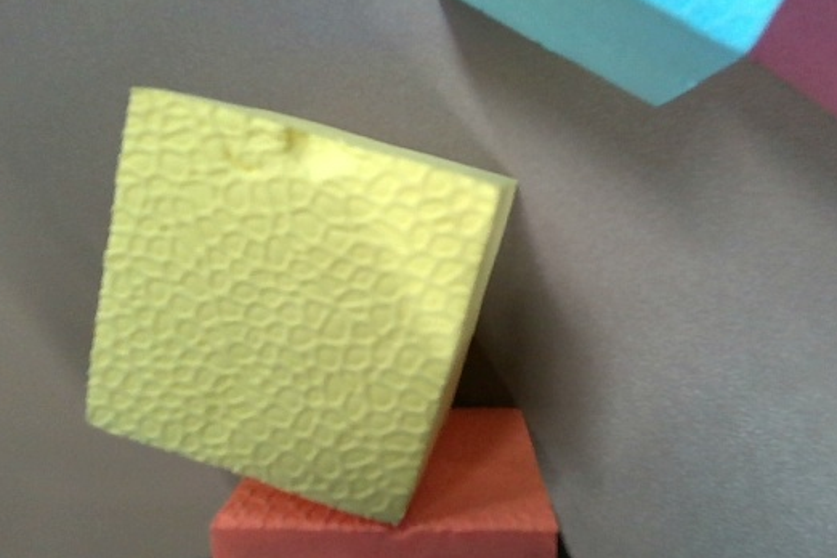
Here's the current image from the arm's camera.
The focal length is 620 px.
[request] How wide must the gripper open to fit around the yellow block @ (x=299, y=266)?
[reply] approximately 2.3 inches
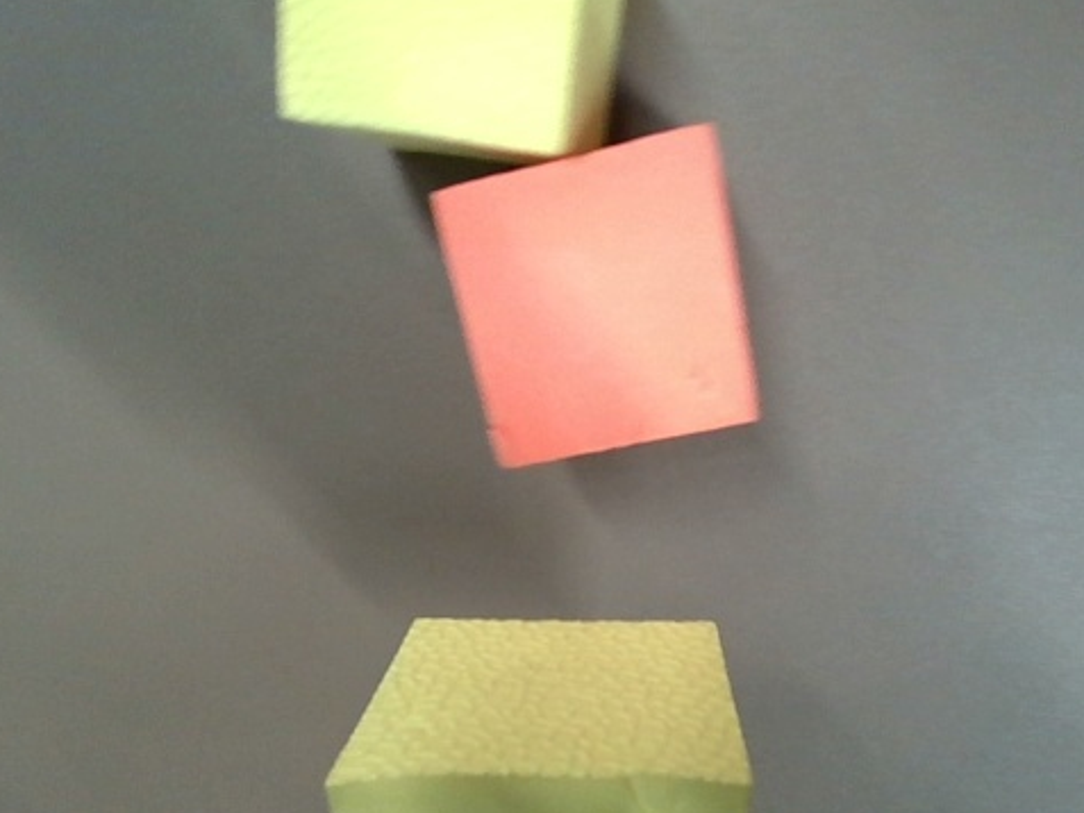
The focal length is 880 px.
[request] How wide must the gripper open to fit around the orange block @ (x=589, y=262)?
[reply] approximately 2.4 inches
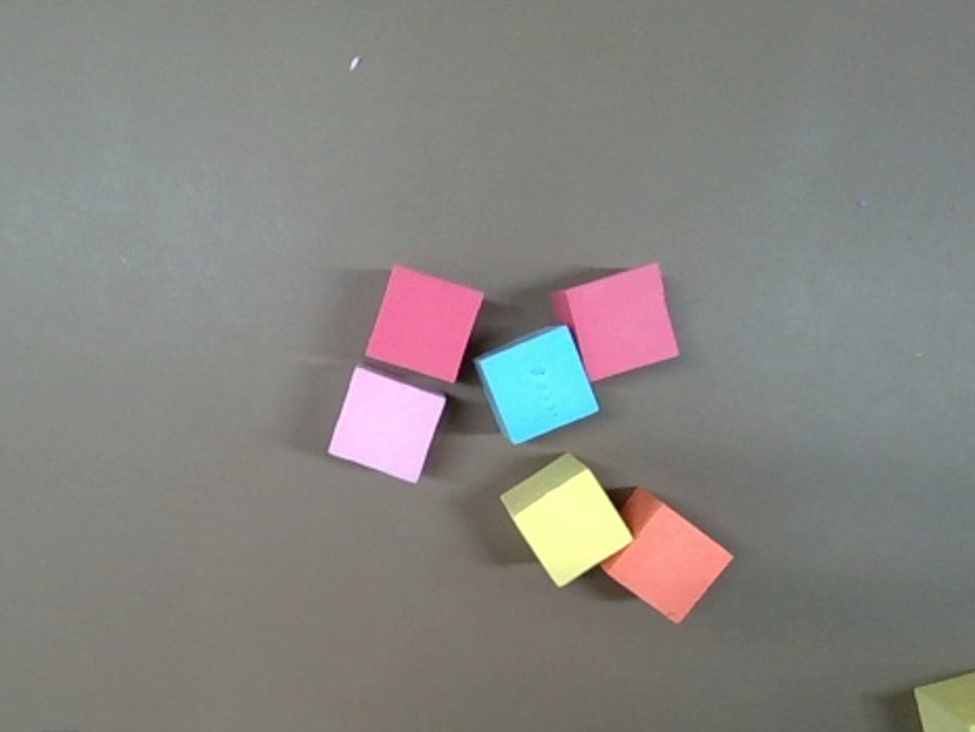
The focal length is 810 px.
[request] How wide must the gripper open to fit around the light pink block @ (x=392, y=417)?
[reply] approximately 2.4 inches
